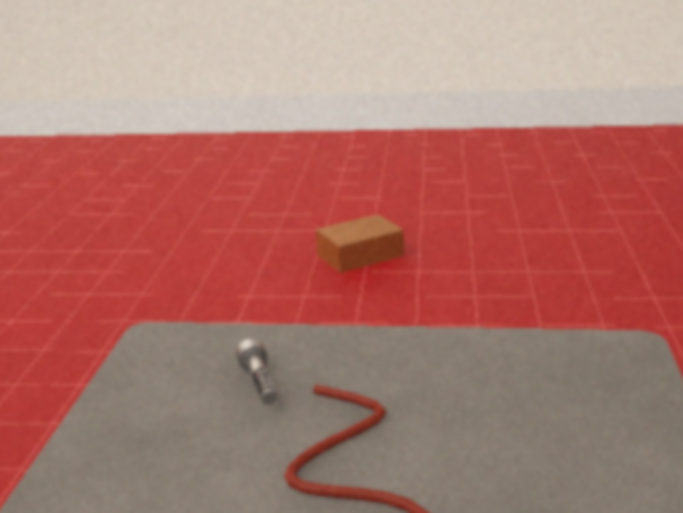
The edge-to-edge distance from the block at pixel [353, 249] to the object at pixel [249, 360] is 11.5 centimeters.
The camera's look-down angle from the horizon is 24 degrees.
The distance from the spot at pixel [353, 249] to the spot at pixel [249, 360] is 13.8 centimeters.
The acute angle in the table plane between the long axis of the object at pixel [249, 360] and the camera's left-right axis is 73 degrees.
